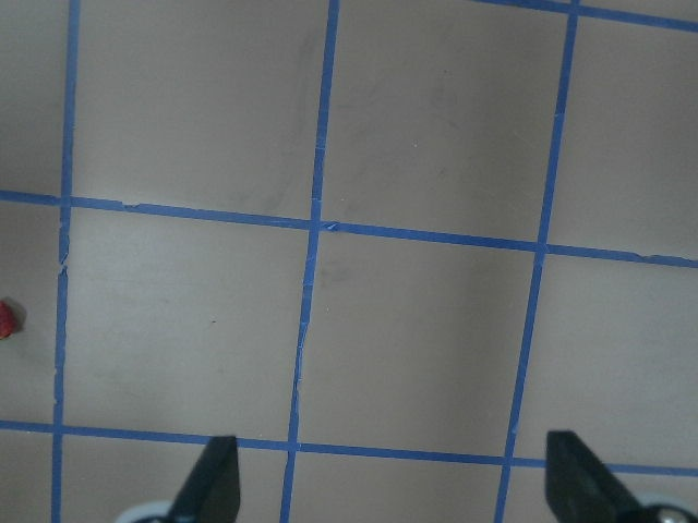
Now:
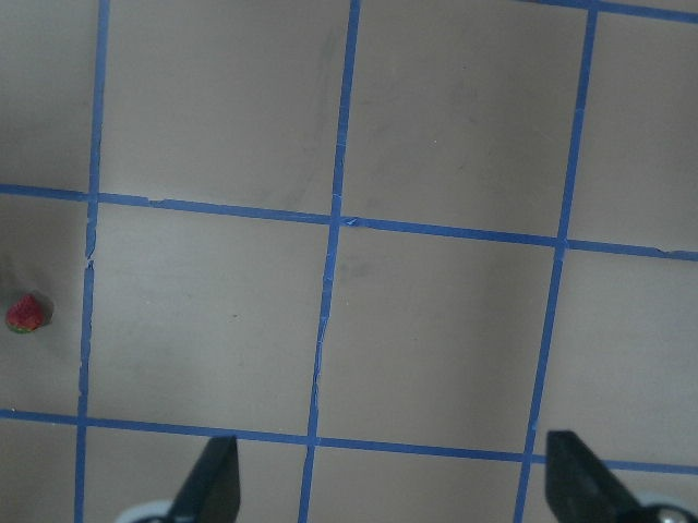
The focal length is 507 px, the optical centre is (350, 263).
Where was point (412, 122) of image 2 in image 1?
[393, 126]
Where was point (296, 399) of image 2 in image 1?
[276, 405]
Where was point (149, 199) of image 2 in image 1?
[124, 204]
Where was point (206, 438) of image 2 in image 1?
[188, 444]
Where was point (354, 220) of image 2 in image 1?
[335, 225]
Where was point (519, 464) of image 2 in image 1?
[500, 467]
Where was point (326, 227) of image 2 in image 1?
[306, 231]
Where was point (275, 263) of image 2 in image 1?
[254, 268]
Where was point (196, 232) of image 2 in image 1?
[173, 237]
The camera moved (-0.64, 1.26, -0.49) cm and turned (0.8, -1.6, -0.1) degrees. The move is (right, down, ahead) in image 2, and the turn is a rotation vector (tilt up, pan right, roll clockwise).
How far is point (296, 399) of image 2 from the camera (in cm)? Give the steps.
Match in image 1: (276, 405)
Lens distortion: small
Corrected for the turn = (276, 405) rotated by (-0.8, 1.6, 0.1) degrees = (290, 412)
Disparity in y = 412 − 399 = 13 px
Pixels from centre = 412 − 263 = 149 px
Depth = (focal length × move down − pixels from centre × move ahead) ÷ disparity = (507 × 1.26 − 149 × (-0.49)) ÷ 13 = (638.82 − (-73.01)) ÷ 13 = 711.83 ÷ 13 = 54.8 cm
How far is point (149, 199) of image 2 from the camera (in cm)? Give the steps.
Match in image 1: (124, 204)
Lens distortion: small
Corrected for the turn = (124, 204) rotated by (-0.8, 1.6, 0.1) degrees = (141, 211)
Disparity in y = 211 − 199 = 12 px
Pixels from centre = 211 − 263 = -52 px
Depth = (focal length × move down − pixels from centre × move ahead) ÷ disparity = (507 × 1.26 − (-52) × (-0.49)) ÷ 12 = (638.82 − 25.48) ÷ 12 = 613.34 ÷ 12 = 51.1 cm
